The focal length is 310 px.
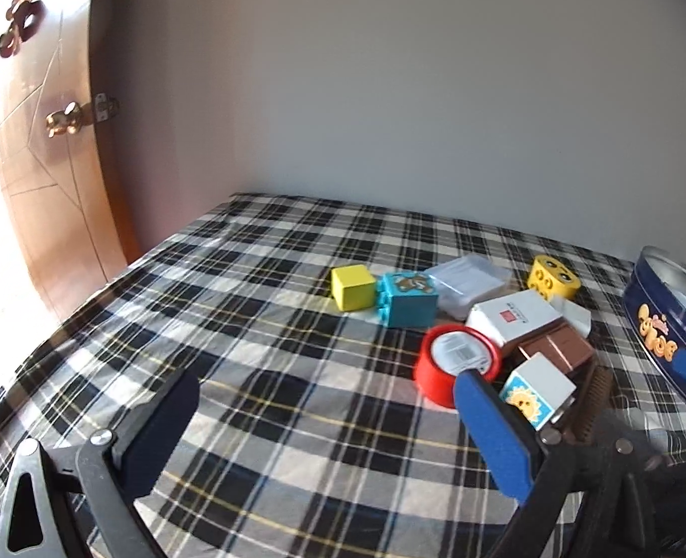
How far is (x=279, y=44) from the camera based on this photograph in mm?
362

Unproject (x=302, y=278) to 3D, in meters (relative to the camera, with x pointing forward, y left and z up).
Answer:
(0.290, 0.038, 0.001)

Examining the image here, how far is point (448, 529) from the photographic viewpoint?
0.355 feet

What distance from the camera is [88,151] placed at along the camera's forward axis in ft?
1.266

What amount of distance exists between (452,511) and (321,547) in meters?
0.068

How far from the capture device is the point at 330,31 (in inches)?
13.30

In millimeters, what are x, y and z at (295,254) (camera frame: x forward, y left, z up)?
(327, 51, 27)

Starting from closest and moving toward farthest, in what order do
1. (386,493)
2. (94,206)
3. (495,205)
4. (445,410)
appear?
1. (386,493)
2. (445,410)
3. (495,205)
4. (94,206)

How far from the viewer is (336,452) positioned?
0.486 ft

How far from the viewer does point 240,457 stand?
0.141m

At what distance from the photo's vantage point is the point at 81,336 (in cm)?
19.9

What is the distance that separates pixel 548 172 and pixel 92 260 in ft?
2.955

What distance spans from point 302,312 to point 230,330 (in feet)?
0.194

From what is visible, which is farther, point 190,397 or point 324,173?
point 324,173

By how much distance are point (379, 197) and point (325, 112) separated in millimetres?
154

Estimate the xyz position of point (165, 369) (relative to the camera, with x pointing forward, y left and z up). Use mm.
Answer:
(186, 126, -65)

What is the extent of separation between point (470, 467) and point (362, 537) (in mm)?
70

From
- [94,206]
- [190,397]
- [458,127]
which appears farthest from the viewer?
[94,206]

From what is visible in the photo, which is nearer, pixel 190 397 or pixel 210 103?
pixel 190 397

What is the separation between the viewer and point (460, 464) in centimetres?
14.0

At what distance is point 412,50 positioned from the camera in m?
0.328

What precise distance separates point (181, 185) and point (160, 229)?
0.471 ft

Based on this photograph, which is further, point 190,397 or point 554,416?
point 554,416
